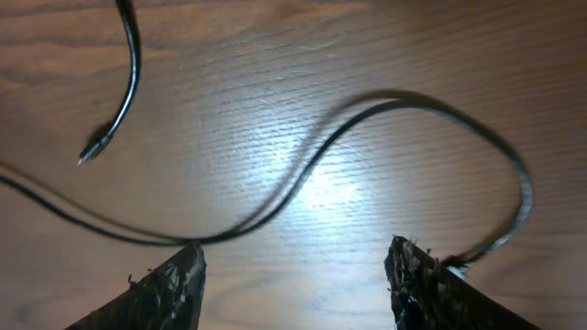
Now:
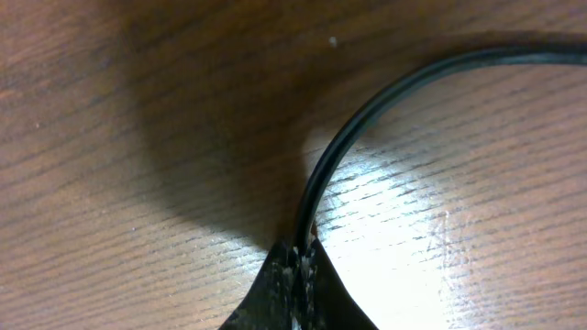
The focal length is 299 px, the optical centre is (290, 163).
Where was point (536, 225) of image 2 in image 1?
[413, 164]
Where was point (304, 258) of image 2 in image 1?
on the gripper
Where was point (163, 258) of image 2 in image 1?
[223, 151]
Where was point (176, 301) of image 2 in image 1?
[222, 178]
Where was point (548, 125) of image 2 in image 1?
[419, 113]
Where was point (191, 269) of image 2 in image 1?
[235, 160]
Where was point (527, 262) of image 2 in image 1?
[408, 184]
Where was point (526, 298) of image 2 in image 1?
[407, 206]
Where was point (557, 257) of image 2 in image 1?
[422, 183]
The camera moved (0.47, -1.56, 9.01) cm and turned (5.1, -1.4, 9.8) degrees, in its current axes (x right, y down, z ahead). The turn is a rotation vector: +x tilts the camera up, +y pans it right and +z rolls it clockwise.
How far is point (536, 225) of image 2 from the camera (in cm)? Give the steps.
Same point in image 1: (413, 164)
Lens distortion: small
With the camera's turn undone = (413, 164) rotated by (-5.1, 1.4, -9.8) degrees = (422, 169)
Disparity in x = 422 - 536 = -114 px
Pixels from centre = 422 - 290 = 132 px
Depth = (focal length · move right - pixels from centre · move ahead) / disparity = (299 · 0.47 - 132 · 9.01) / (-114) = (140.53 - 1189.32) / (-114) = -1048.79 / (-114) = 9.2 cm
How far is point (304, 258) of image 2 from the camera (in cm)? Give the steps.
Same point in image 1: it moves with the camera, so can't triangulate
Depth by eye ≈ 8.2 cm
